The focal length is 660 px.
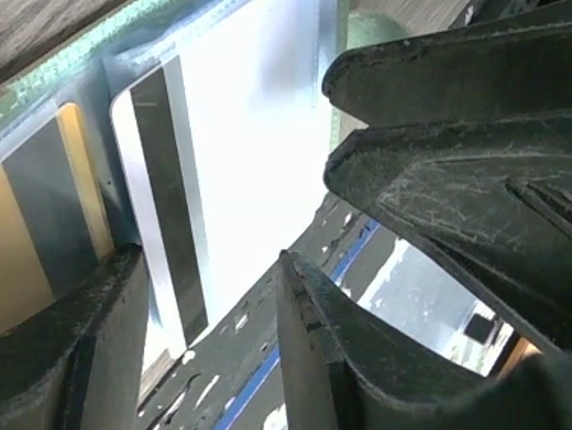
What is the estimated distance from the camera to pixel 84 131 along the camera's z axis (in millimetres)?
113

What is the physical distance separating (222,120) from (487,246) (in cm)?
6.2

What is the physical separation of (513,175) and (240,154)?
0.06 m

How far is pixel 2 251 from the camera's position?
4.22 inches

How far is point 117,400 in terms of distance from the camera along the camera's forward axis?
0.10 meters

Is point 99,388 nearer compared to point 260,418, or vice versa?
point 99,388

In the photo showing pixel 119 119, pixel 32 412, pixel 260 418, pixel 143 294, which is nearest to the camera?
pixel 32 412

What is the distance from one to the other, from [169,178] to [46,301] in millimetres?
34

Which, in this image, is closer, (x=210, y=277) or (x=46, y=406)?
(x=46, y=406)

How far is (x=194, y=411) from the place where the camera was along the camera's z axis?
0.750 feet

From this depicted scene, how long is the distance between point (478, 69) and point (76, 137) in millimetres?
97

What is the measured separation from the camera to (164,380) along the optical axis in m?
0.20

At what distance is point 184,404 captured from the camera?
0.22 meters

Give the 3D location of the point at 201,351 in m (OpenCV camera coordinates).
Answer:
(-0.028, 0.044, 0.210)

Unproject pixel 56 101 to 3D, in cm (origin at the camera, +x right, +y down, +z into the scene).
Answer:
(-3.8, -1.9, 10.5)

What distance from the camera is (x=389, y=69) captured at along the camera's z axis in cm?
15.9

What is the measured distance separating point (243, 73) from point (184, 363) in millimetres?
102

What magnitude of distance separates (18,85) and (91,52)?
15mm

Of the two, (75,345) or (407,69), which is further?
(407,69)

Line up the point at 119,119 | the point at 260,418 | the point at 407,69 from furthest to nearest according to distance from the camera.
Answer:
1. the point at 260,418
2. the point at 407,69
3. the point at 119,119

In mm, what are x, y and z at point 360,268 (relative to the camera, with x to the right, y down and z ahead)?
(33, 24, 305)

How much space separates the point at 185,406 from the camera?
220mm

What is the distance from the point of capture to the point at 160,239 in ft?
0.46
